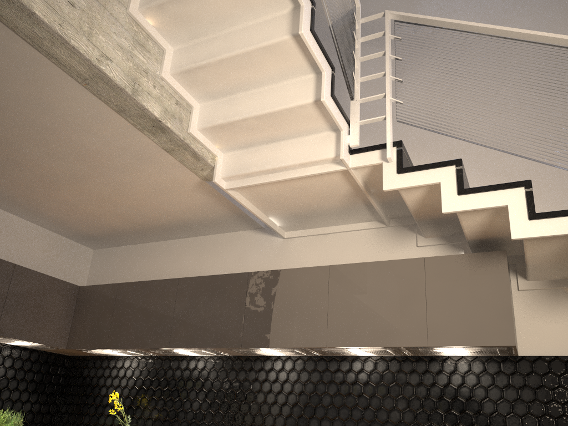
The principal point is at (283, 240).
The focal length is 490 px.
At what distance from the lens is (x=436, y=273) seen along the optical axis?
2.85 m

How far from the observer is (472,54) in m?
2.58

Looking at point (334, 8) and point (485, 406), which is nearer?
point (334, 8)

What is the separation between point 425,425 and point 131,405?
89.7 inches

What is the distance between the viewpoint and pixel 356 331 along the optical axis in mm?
2939

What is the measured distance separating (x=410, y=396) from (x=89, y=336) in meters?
2.49

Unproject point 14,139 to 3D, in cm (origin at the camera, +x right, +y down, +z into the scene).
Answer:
(-160, -60, 291)

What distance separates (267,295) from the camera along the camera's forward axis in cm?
330

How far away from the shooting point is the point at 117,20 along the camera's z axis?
7.84ft

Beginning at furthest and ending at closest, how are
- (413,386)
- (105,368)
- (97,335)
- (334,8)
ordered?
1. (105,368)
2. (97,335)
3. (413,386)
4. (334,8)

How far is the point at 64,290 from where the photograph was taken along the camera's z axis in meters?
3.99

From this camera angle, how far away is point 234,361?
362cm

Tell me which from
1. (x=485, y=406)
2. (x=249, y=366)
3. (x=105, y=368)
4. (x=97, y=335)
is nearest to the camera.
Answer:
(x=485, y=406)

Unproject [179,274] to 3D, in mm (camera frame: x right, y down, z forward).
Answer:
(-888, 296, 4173)

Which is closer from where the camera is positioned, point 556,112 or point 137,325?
point 556,112

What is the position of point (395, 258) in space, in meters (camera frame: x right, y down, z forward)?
(0.77, 0.13, 3.37)

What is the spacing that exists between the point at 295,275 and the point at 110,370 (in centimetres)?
195

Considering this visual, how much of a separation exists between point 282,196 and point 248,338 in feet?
3.17

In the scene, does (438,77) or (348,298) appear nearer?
(438,77)

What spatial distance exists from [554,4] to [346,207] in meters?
2.12

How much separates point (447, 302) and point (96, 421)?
2959mm

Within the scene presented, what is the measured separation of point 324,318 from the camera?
10.0 feet

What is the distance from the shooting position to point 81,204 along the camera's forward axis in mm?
3745
